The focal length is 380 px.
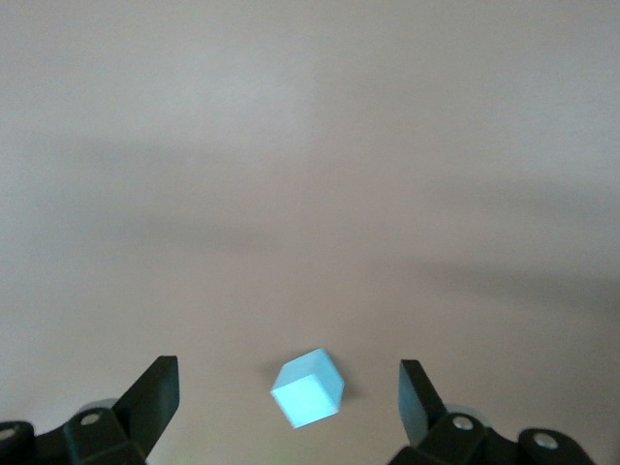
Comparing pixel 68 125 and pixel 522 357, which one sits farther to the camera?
pixel 68 125

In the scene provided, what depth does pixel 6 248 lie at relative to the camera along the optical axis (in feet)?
1.794

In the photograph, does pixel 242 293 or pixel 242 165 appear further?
pixel 242 293

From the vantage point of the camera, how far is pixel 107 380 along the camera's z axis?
1.888 ft

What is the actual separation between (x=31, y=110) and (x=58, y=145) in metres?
0.054

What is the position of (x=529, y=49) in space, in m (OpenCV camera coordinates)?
(0.213, -0.184, 0.366)

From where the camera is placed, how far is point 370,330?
0.473 m

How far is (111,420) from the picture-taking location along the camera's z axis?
0.104 metres

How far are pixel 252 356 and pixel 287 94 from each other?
0.343 metres

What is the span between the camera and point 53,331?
571 millimetres

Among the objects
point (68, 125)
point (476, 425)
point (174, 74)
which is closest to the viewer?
point (476, 425)

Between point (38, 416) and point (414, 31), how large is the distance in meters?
0.796

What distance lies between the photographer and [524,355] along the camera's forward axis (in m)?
0.445

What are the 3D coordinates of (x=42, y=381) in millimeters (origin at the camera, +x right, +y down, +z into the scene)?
(-438, 234, 601)

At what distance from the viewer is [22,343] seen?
588 millimetres

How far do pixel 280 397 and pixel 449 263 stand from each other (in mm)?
258

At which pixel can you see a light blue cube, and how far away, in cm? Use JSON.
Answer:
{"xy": [307, 388], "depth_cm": 44.5}

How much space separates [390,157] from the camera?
1.364ft
